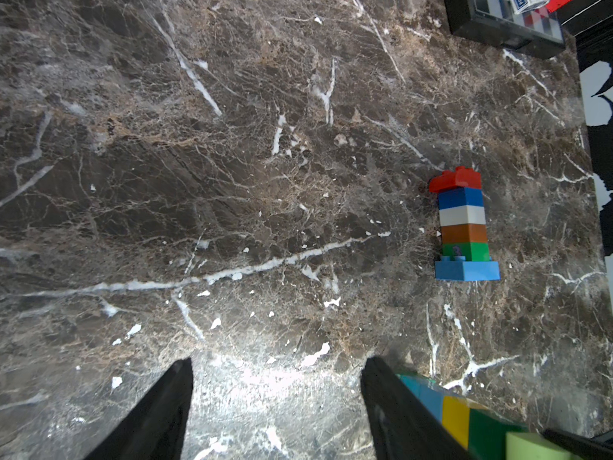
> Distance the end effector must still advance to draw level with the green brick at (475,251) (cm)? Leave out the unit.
17.3
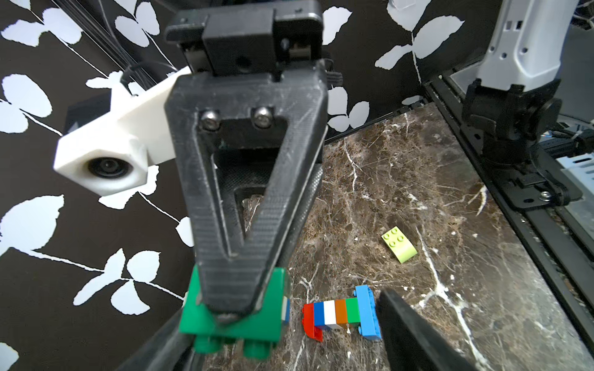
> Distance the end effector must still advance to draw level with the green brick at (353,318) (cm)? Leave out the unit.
12.9
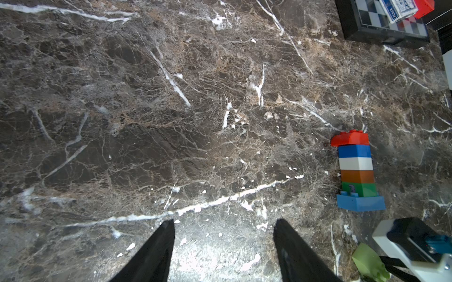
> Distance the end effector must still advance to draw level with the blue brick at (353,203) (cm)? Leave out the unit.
10.9
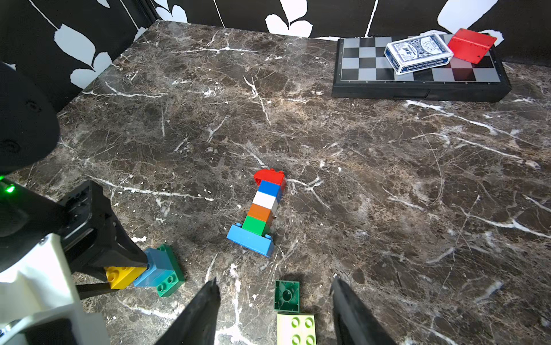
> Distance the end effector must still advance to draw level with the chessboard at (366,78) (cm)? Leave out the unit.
35.4
